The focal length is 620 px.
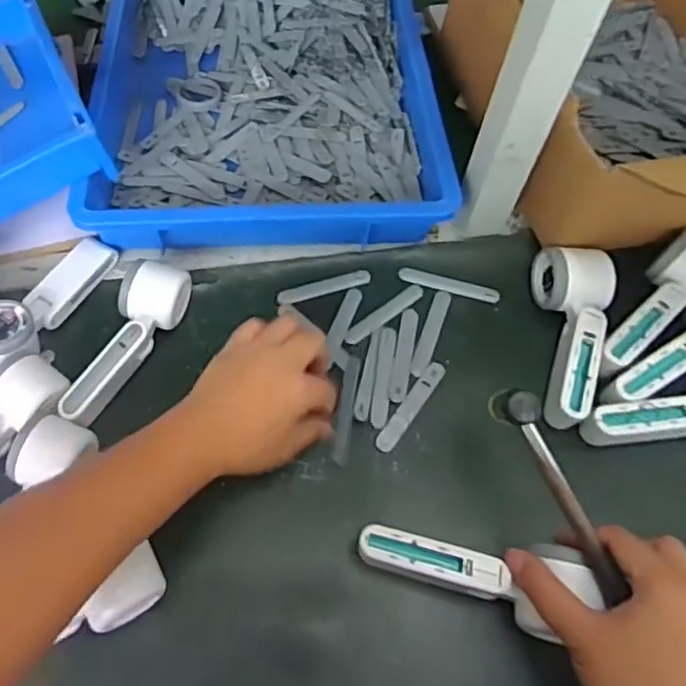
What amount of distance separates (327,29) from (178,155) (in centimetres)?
25.3

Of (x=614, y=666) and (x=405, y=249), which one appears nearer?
(x=614, y=666)

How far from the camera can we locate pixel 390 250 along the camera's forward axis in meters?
0.662

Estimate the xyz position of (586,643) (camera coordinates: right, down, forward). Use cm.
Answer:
(14.2, 17.7, 44.9)

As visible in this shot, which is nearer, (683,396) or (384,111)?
(683,396)

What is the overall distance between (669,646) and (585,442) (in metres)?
0.183

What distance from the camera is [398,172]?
2.172 ft

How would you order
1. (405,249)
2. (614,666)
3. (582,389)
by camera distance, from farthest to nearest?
1. (405,249)
2. (582,389)
3. (614,666)

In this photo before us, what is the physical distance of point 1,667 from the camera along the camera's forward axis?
324mm

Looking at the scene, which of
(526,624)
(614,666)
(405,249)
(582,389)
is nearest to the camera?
(614,666)

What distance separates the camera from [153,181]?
0.657 metres

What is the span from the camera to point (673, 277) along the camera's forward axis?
0.624m

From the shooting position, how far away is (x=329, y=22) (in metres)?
0.728

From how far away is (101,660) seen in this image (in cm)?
50.3

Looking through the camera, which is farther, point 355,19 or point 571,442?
point 355,19

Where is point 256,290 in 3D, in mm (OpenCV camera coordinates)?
(-90, -55, 621)

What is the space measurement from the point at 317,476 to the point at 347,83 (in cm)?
45.2

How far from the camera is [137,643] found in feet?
1.678

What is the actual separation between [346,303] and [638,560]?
29.8 centimetres

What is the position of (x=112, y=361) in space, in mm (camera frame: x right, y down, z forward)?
(-209, 16, 539)

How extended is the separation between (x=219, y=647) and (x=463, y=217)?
17.27 inches

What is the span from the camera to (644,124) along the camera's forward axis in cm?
70.9

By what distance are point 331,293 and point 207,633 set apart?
1.024ft
